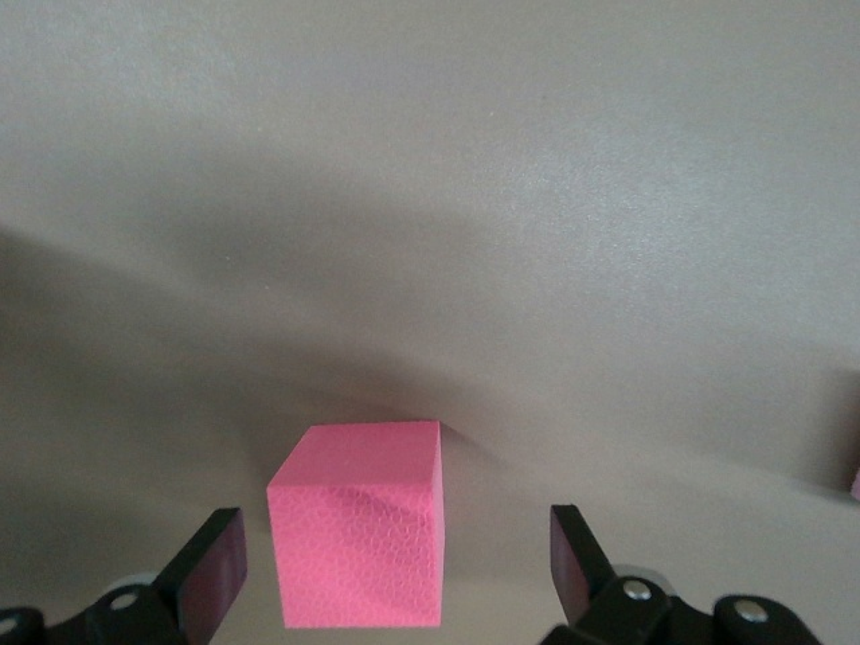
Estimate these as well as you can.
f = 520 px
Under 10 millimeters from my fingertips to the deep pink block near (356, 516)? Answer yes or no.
No.
